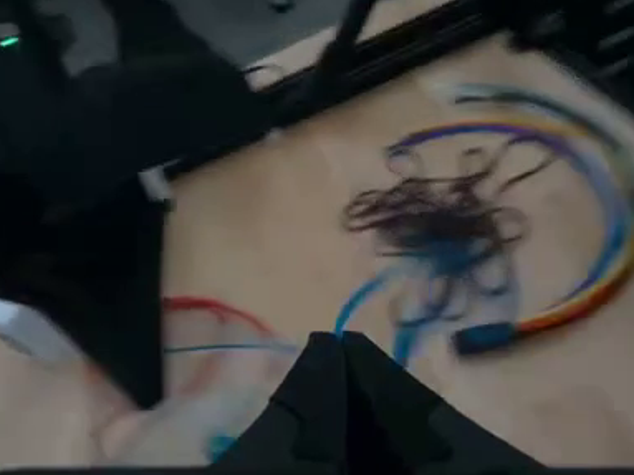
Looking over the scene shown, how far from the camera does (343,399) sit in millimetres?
75

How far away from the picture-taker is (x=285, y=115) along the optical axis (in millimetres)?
622

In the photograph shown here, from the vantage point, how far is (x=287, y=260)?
19.12 inches

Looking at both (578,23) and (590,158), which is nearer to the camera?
(590,158)

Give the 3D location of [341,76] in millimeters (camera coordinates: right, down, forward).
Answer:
(27, -182, 618)

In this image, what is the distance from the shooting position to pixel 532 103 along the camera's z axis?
0.520m

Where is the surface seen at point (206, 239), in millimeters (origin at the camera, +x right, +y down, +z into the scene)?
(-113, 2, 541)

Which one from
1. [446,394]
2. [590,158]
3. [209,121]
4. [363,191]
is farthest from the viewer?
[363,191]

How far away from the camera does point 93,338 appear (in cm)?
19.0

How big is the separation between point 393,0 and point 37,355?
23.83 inches

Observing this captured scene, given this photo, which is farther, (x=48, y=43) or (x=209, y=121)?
(x=48, y=43)

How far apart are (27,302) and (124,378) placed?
47mm

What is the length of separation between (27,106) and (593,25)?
2.160 feet

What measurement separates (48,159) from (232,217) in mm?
416

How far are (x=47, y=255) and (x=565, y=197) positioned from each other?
1.281ft

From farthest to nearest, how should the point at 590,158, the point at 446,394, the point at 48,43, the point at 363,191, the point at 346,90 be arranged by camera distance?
the point at 346,90, the point at 363,191, the point at 590,158, the point at 446,394, the point at 48,43

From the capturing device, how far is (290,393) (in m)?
0.077

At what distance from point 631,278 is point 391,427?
0.365 meters

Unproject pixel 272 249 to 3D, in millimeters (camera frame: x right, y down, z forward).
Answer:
(-43, 11, 502)

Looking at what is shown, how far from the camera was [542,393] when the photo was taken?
337 millimetres

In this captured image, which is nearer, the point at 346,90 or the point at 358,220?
the point at 358,220

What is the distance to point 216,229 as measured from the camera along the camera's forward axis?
547mm

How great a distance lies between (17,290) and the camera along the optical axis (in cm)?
19.0
